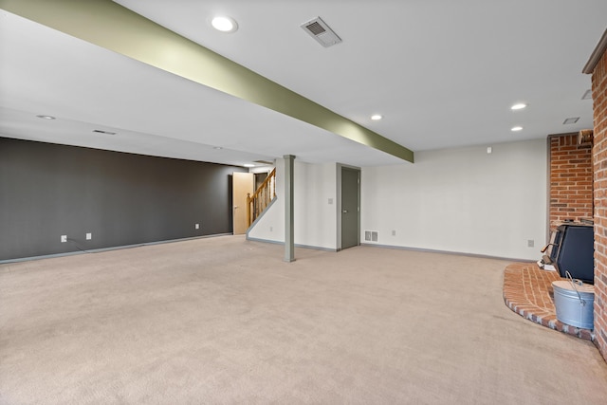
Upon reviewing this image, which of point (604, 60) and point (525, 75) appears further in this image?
point (525, 75)

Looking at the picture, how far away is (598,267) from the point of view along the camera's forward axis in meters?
2.12

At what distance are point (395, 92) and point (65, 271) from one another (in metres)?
5.40

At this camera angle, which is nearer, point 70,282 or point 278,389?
point 278,389

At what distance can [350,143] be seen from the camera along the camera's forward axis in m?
4.13

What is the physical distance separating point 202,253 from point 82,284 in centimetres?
224

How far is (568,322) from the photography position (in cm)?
237

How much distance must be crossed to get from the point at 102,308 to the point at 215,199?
553 cm

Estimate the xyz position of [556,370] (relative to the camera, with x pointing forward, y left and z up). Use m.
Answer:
(1.89, -1.72, -1.14)

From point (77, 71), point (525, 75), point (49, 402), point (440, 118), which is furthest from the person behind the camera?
point (440, 118)

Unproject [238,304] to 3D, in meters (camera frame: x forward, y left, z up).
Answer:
(3.05, 0.71, -1.12)

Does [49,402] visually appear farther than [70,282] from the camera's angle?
No

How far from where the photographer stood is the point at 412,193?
6.19 meters

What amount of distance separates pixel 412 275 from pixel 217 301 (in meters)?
2.80

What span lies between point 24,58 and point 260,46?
1468 millimetres

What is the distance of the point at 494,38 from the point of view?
1900 millimetres

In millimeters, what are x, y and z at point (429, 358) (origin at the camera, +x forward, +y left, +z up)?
(2023, -914, -1138)

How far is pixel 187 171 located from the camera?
25.0 feet

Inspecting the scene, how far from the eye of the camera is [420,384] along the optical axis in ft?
5.75

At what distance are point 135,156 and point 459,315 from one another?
7143 mm

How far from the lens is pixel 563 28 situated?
1.81 m

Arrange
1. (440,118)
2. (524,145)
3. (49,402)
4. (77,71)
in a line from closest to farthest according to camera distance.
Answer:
(49,402) → (77,71) → (440,118) → (524,145)

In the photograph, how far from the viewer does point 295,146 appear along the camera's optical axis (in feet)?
14.5
